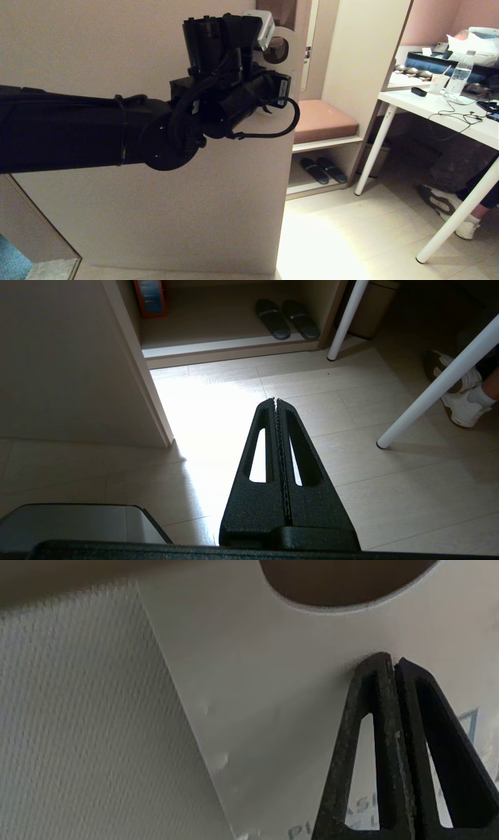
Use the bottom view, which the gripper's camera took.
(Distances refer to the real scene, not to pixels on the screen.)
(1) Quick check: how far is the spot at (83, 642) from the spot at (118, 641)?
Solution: 0.008 m
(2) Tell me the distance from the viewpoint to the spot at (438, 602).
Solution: 0.140 m
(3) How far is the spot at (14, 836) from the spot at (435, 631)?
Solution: 0.133 m
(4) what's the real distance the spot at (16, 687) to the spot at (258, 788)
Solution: 0.067 m
